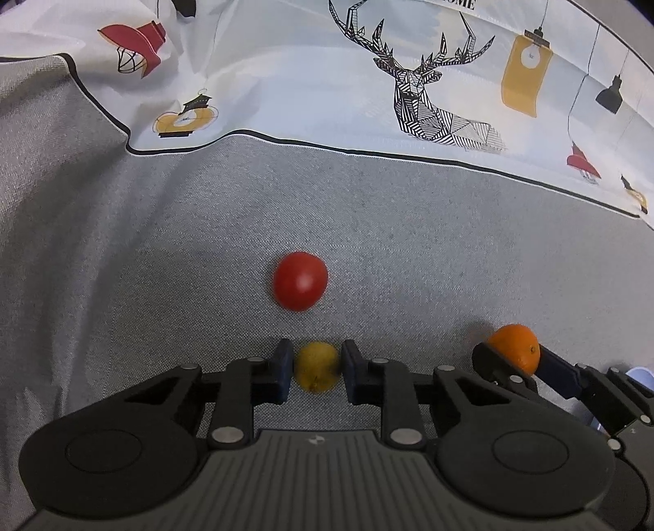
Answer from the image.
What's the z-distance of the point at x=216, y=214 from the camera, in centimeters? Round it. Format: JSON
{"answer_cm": 20}

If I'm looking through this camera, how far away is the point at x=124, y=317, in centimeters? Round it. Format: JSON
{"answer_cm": 17}

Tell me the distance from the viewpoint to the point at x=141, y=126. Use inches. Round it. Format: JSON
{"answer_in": 9}

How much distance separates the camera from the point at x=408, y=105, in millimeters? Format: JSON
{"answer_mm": 272}

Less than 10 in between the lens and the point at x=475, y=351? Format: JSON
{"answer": true}

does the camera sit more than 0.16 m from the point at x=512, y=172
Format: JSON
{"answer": true}

